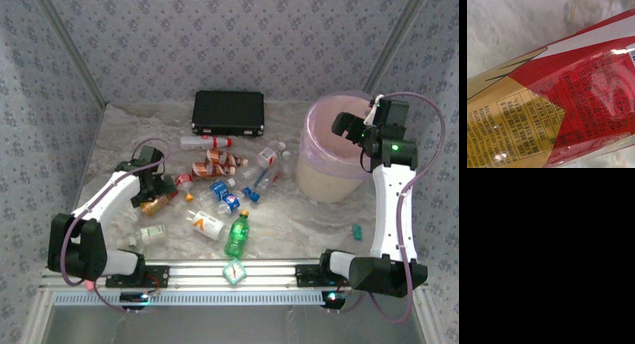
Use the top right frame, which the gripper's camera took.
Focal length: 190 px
Relative to where the jaws point in the wrist view, the orange-brown bottle at x=569, y=99 is 2.3 centimetres up.
The lateral move that lines the hand up with the orange-brown bottle at x=569, y=99 is 1.1 centimetres to the right.
